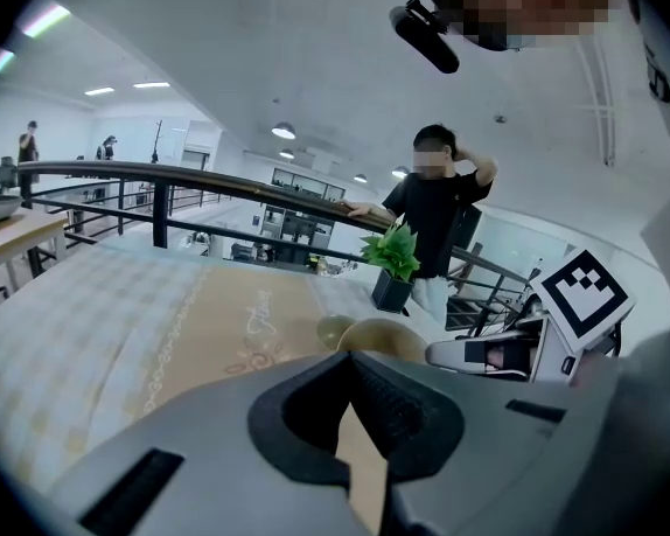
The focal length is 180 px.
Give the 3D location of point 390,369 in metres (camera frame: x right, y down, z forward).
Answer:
(0.026, 0.050, 0.076)

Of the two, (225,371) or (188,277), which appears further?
(188,277)

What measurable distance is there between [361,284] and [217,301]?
1.773 feet

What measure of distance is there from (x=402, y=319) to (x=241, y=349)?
477 millimetres

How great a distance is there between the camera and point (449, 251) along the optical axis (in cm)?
80.8

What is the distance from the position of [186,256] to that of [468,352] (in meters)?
0.713

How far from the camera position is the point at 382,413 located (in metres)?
0.070

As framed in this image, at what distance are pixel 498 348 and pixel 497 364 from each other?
1.4 cm

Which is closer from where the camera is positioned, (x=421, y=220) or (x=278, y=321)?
(x=278, y=321)

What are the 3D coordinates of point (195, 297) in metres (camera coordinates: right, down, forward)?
(-0.320, 0.068, 0.349)

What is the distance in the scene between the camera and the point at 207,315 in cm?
31.7

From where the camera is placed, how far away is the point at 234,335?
0.988 ft

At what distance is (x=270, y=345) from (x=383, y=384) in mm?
300

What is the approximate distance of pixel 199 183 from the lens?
58.8cm

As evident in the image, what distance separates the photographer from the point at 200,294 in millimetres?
362

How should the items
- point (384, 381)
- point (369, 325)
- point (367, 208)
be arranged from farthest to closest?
point (367, 208)
point (369, 325)
point (384, 381)

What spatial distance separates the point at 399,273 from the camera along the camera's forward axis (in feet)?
1.442

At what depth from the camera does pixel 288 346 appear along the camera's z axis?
12.85 inches

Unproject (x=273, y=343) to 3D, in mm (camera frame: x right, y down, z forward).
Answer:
(-119, 146, 320)

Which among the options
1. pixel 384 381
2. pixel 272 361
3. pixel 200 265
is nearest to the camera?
pixel 384 381

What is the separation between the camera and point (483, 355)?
0.113 meters

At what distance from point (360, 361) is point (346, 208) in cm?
76.1

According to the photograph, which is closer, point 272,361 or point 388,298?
point 272,361
